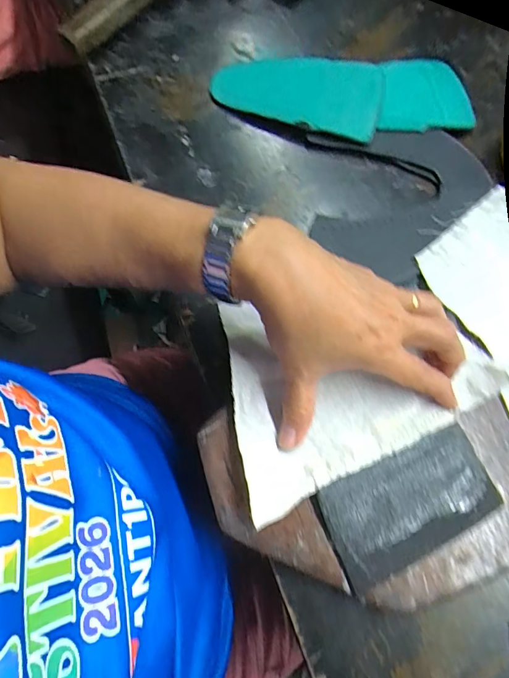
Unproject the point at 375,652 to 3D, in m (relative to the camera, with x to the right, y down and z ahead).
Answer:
(0.078, 0.201, 0.256)

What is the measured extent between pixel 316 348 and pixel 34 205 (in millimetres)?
203

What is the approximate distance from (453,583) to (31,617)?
0.789ft

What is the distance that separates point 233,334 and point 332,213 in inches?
5.56

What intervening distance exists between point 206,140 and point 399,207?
0.187m

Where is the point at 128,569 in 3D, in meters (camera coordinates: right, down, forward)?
(-0.062, 0.113, 0.196)

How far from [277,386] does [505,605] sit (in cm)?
21.0

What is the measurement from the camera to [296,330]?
0.224 metres

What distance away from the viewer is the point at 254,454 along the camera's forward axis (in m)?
0.260

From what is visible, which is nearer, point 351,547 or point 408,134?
point 351,547

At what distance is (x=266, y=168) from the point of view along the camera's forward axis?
35.9 cm

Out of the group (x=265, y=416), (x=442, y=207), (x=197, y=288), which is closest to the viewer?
(x=197, y=288)

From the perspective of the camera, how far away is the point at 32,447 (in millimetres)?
185

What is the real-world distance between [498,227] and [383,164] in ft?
0.374

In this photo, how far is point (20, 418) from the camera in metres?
0.191

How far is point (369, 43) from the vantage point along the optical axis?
39.2 cm

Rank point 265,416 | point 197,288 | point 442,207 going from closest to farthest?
1. point 197,288
2. point 265,416
3. point 442,207

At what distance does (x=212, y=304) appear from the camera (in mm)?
327

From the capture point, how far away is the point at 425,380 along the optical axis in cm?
26.2

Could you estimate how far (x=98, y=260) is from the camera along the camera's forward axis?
258mm

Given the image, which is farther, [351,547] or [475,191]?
[475,191]

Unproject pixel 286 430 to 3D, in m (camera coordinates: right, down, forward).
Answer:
(0.021, 0.061, 0.267)

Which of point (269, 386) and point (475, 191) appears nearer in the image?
point (269, 386)
